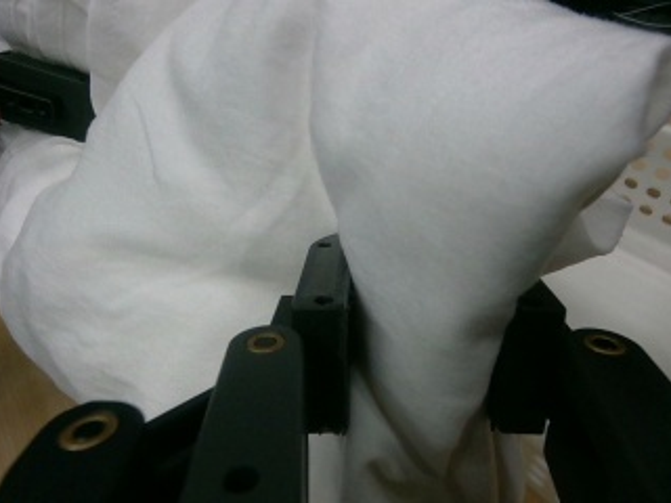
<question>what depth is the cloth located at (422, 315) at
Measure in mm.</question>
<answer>70mm</answer>
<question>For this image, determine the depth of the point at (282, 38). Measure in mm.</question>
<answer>87mm</answer>
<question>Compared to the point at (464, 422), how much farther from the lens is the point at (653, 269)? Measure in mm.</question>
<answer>215mm</answer>
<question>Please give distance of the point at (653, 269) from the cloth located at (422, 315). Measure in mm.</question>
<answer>300mm</answer>
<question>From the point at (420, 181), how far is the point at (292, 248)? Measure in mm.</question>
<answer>41mm</answer>
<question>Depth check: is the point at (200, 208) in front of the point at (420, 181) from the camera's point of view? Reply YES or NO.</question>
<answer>NO</answer>
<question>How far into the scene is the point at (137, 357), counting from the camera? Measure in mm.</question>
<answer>101mm</answer>
